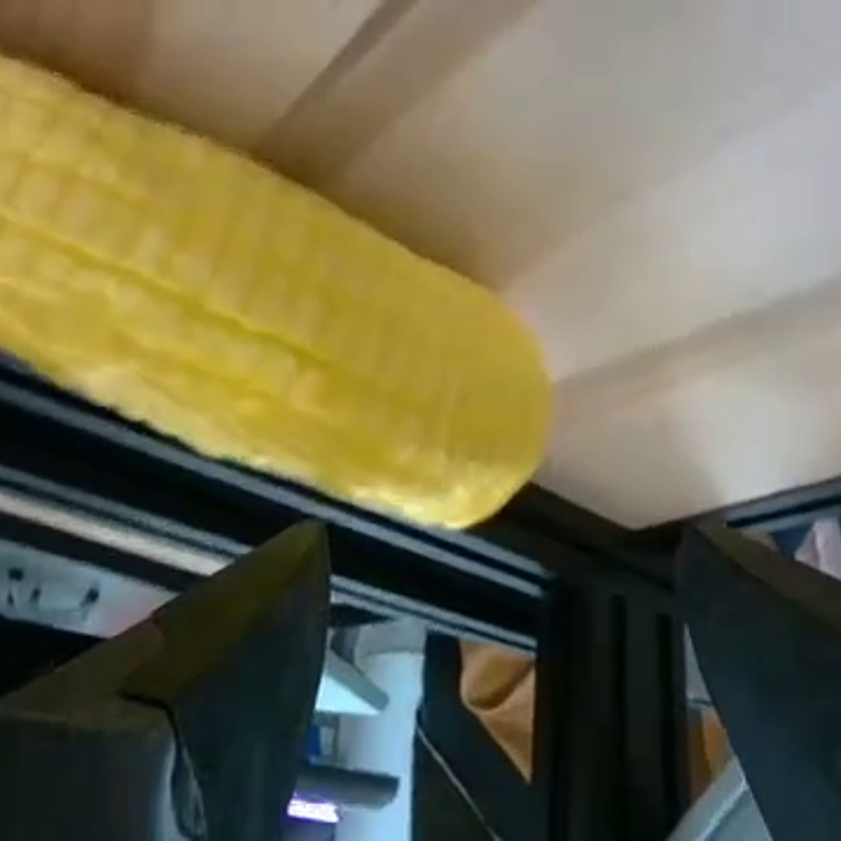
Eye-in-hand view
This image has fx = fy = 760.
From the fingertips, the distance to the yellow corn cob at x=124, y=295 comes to 6cm.
